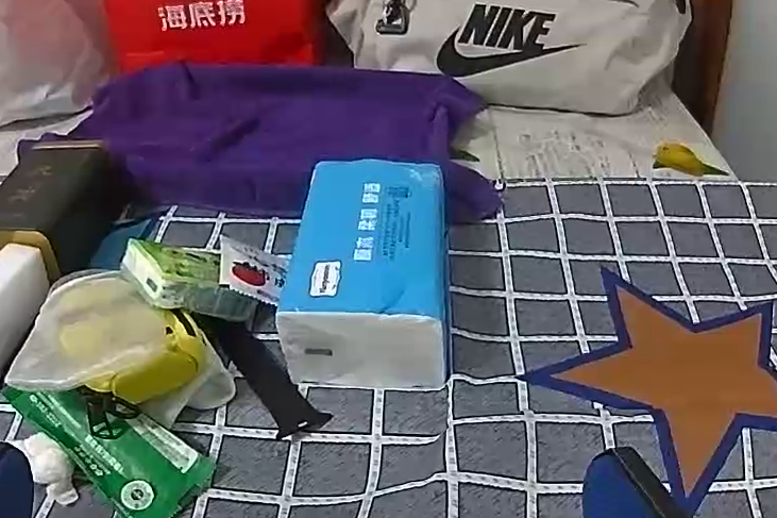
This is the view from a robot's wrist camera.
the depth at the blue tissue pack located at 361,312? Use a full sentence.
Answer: From where the picture was taken, the blue tissue pack located at 361,312 is about 334 millimetres away.
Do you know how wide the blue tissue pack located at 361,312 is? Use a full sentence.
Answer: For the blue tissue pack located at 361,312, the width is 87 millimetres.
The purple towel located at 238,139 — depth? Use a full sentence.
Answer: The z-distance from the camera to the purple towel located at 238,139 is 595 millimetres.
